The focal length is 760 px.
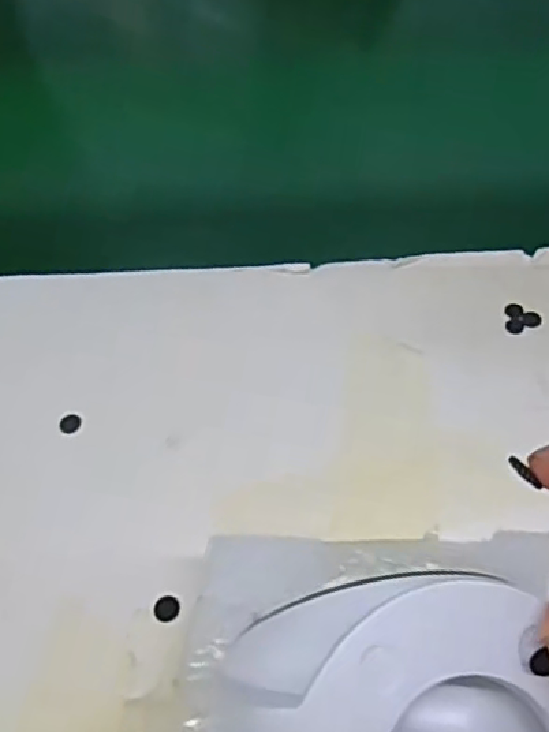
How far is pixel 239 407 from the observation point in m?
0.39

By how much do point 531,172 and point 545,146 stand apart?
0.05 m

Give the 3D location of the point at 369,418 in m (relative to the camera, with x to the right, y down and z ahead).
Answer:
(0.046, 0.025, 0.369)

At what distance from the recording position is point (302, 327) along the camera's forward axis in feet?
1.33

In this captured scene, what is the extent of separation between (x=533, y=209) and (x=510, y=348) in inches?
35.16

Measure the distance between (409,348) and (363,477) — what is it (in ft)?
0.24

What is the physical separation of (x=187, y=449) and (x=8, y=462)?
0.09 meters

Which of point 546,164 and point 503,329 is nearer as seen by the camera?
point 503,329

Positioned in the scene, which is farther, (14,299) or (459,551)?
(14,299)

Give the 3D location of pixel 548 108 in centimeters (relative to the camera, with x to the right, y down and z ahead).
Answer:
(42.0, -39.3, 111.1)

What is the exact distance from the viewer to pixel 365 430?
1.198ft

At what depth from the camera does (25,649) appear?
1.082 feet

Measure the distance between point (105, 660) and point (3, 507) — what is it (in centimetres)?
9.3

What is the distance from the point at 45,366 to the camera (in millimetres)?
408

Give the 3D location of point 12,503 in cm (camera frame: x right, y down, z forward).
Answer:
(-12.1, 6.2, 37.4)

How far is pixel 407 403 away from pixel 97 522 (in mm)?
153

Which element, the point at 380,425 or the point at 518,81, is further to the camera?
the point at 518,81

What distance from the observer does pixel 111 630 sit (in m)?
0.33

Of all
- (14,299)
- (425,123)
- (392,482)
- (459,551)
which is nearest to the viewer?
(459,551)

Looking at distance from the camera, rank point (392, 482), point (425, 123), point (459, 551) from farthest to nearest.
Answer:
point (425, 123) → point (392, 482) → point (459, 551)

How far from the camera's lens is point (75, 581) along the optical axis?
349 mm

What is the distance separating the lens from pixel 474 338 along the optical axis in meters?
0.39

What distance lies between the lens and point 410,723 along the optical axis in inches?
7.69
